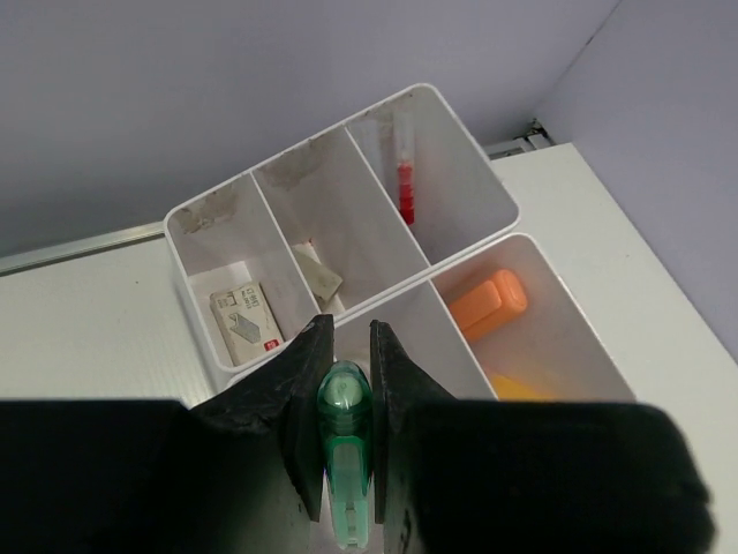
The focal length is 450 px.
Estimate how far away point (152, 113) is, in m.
0.27
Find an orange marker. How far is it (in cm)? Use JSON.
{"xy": [498, 300], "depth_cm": 21.2}
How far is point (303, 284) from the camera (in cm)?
21.5
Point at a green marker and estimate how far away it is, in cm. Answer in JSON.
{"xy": [344, 392], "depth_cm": 10.7}
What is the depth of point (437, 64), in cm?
35.5
